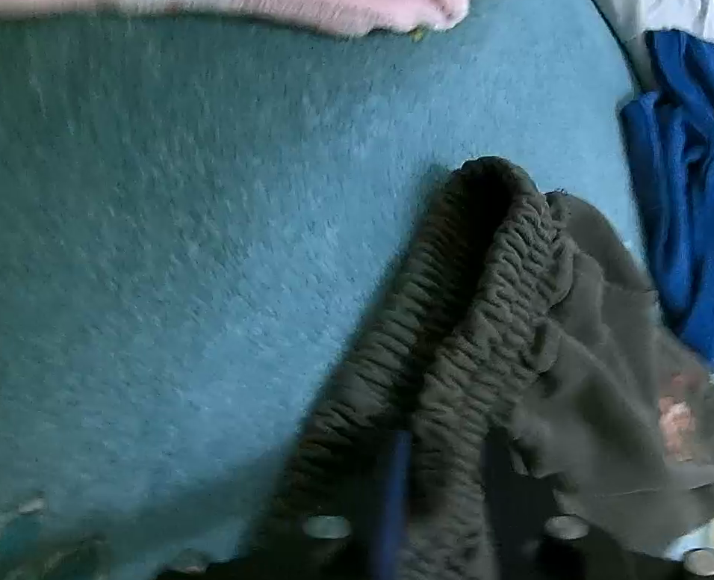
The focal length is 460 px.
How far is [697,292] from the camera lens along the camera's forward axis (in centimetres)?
29.4

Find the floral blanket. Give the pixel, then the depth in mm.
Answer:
[146,198], 109 mm

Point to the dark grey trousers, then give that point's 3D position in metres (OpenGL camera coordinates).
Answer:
(489, 318), at (0.040, -0.008, -0.136)

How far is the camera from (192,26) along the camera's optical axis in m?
0.119

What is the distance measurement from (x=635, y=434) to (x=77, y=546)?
207 mm

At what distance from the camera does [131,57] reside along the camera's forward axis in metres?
0.108

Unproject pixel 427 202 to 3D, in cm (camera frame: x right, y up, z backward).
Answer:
(2.6, 3.3, -17.0)

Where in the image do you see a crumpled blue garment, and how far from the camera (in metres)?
(697, 184), 0.310 metres

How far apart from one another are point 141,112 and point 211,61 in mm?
28

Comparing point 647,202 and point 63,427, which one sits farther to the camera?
point 647,202

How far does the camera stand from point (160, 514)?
0.324ft

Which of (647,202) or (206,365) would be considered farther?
(647,202)

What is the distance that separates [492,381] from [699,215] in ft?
1.017

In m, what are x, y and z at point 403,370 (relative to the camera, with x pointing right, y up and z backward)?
(0.014, -0.024, -0.137)

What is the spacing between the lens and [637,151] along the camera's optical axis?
0.991 ft

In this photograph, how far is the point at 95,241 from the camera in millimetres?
100

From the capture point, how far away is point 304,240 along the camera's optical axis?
0.137m

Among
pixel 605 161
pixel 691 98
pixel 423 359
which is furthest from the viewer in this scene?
pixel 691 98

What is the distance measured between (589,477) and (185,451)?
160 mm

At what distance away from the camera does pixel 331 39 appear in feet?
0.496
